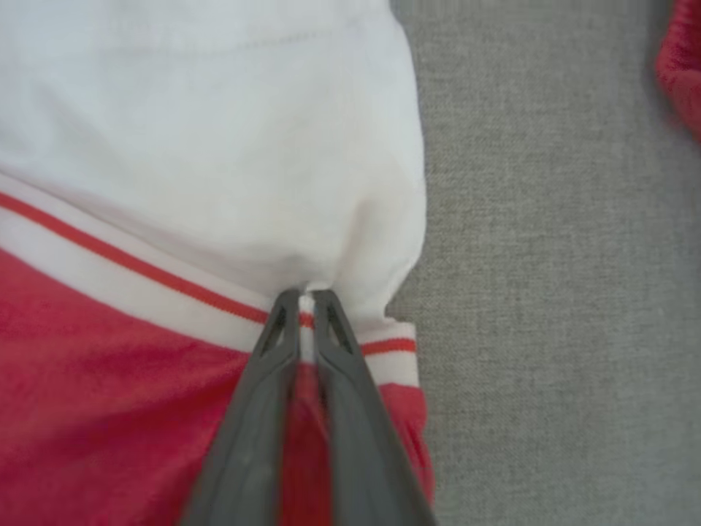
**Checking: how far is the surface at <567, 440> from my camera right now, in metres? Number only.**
0.106

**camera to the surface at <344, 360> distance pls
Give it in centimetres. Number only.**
7.5

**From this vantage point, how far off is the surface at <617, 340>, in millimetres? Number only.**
111

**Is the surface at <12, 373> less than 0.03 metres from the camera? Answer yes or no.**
No

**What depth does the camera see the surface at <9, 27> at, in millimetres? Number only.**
89

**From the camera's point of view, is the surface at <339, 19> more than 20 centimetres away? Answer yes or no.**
No

